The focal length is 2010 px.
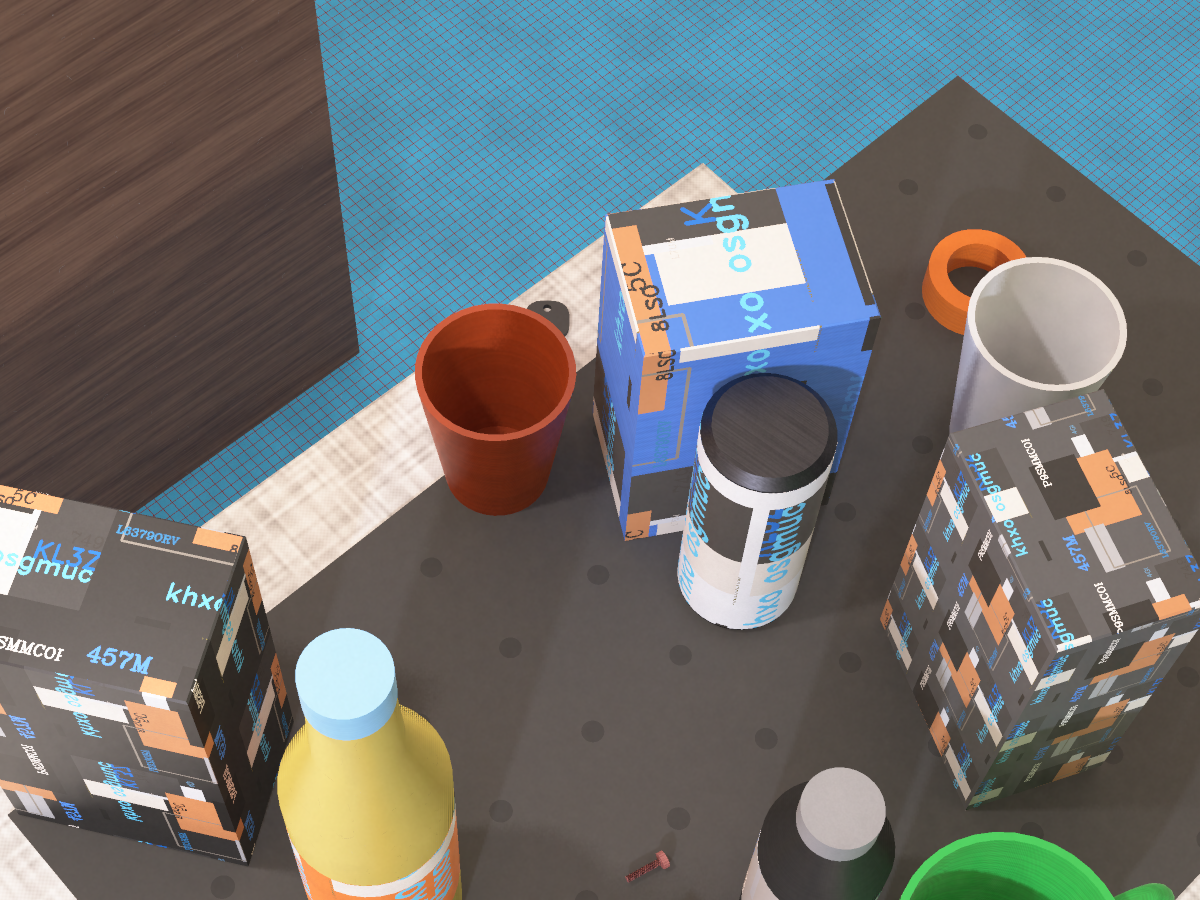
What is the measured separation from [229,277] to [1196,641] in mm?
796

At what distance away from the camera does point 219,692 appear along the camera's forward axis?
704 millimetres

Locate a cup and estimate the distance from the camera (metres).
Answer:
(1035, 340), 0.900 metres

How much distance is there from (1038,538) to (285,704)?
0.31 meters

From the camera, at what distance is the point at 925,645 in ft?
2.72

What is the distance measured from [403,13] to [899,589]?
3.725ft

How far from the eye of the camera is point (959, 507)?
748 millimetres

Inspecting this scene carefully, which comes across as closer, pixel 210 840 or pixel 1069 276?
pixel 210 840

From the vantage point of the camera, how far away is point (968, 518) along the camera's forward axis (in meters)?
0.74

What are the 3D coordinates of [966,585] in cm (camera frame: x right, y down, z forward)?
(13.9, 5.1, 76.3)

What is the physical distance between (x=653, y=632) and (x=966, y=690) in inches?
5.71

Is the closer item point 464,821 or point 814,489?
point 814,489

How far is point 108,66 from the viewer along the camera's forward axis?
1191mm

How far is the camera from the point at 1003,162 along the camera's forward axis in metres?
1.00

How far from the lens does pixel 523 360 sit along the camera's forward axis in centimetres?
87.4

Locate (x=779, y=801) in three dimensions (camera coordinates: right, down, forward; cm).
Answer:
(6.6, 12.9, 74.1)

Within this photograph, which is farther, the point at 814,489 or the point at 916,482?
the point at 916,482

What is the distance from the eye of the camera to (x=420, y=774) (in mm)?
667
